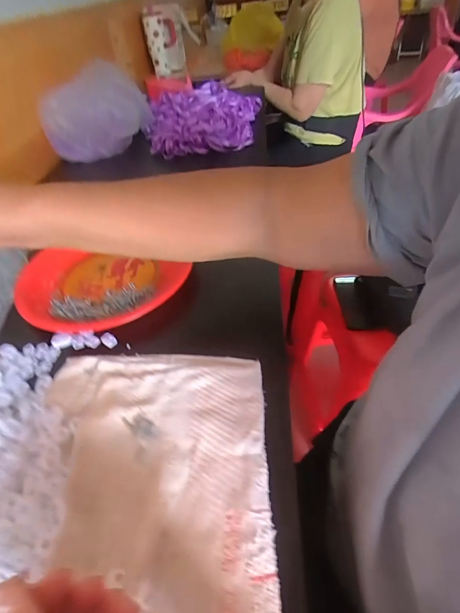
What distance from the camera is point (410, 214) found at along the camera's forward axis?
218 mm

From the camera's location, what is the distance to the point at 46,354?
373 millimetres

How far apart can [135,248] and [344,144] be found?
117.2 centimetres

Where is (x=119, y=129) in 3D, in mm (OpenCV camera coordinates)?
(-255, -410, 755)

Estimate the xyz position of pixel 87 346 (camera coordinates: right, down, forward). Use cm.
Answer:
(-16.6, 4.7, 37.9)

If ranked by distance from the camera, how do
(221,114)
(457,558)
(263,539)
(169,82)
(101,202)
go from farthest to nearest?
(169,82)
(221,114)
(101,202)
(263,539)
(457,558)

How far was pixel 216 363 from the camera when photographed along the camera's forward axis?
13.30 inches

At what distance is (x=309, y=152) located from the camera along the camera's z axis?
1.180m

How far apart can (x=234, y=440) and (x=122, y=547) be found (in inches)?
4.27

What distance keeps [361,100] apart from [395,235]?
1167 mm

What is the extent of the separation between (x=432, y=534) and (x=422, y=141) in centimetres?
23.8

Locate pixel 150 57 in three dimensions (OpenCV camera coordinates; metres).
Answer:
(-0.328, -1.026, 1.349)

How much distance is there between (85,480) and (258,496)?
0.137 m

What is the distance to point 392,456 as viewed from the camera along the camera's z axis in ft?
0.709

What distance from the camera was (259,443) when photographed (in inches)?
10.75

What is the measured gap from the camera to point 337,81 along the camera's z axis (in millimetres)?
1074

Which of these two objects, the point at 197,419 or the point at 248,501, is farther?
the point at 197,419

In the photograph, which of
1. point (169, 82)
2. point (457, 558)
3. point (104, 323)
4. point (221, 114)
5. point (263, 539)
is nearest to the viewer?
point (457, 558)

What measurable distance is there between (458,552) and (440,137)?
0.236m

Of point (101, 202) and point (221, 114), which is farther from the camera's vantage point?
point (221, 114)

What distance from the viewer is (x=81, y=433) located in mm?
288

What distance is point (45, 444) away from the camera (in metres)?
0.281

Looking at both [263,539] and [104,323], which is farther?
[104,323]
